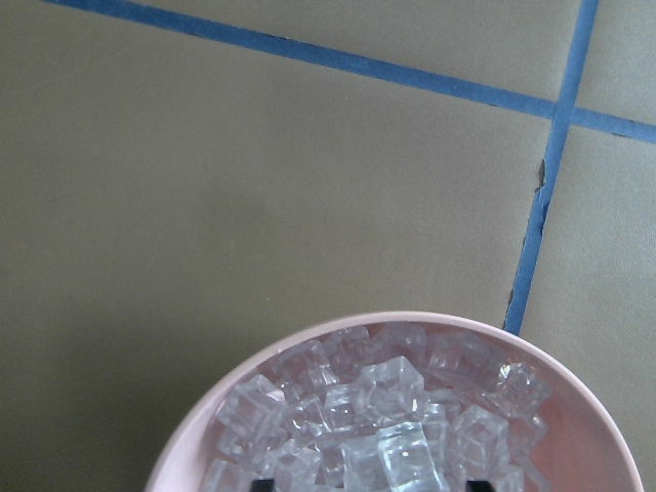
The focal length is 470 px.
- What's the ice at 395,399's width?
- around 2.9 cm
- Report the depth value at the ice at 395,399.
- around 20.9 cm
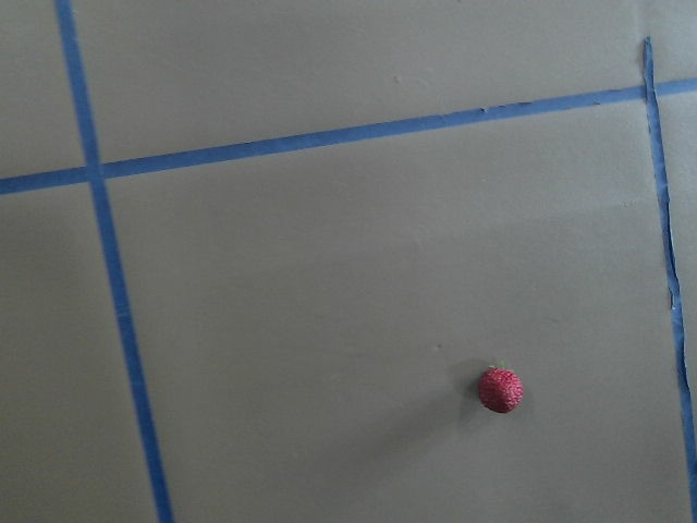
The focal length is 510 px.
- What's the strawberry's width?
- around 2.9 cm
- Report the depth value at the strawberry.
- around 34.6 cm
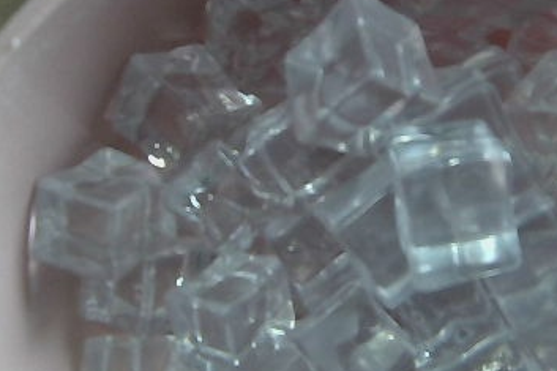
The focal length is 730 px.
- Report the depth value at the ice at 175,101.
- around 16.2 cm
